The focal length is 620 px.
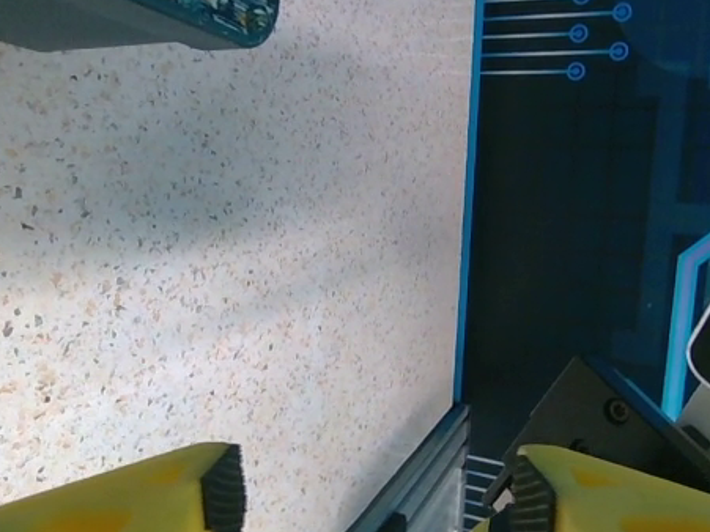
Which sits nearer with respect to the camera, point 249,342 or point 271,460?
point 249,342

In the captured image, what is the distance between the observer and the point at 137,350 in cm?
22.5

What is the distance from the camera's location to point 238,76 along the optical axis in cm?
26.2

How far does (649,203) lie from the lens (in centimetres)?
58.9

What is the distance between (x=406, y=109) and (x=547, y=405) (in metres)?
0.318

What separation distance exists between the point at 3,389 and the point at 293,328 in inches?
6.37

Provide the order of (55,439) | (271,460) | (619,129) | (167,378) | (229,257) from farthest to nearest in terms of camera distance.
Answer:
(619,129) → (271,460) → (229,257) → (167,378) → (55,439)

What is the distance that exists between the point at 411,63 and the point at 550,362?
368 millimetres

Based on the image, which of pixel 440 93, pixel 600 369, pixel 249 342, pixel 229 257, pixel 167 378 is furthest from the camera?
pixel 440 93

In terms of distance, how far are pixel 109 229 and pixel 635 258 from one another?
1.755 ft

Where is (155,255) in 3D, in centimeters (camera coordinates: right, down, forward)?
(-7.4, -0.4, 22.9)

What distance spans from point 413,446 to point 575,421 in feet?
1.286

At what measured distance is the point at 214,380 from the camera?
269 millimetres

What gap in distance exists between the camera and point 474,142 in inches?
25.17

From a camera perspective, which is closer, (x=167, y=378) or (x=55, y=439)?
(x=55, y=439)

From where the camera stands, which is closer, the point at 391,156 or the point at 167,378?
the point at 167,378

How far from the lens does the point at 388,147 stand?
0.415m

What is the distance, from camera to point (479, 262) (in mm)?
670

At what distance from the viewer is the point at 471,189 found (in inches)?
25.32

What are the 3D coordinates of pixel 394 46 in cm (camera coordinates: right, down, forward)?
(2.7, -14.8, 41.0)

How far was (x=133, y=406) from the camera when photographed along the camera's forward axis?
8.90 inches

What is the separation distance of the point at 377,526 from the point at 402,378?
0.110 m

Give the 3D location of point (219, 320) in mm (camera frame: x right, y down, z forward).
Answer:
(-59, 23, 268)
